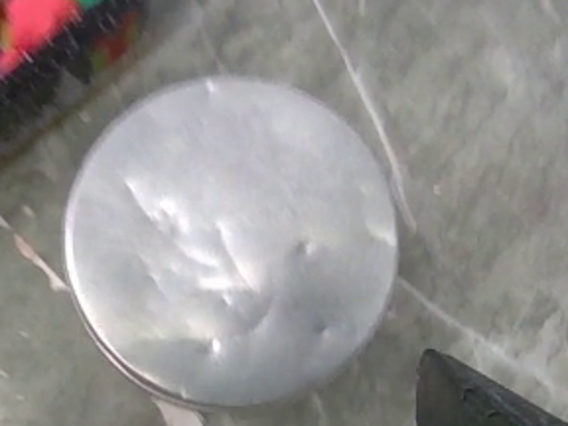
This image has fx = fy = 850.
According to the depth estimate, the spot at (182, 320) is 201 mm from the camera.
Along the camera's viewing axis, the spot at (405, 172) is 292 mm out.
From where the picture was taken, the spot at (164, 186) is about 207 mm away.
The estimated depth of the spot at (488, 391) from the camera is 121 mm.
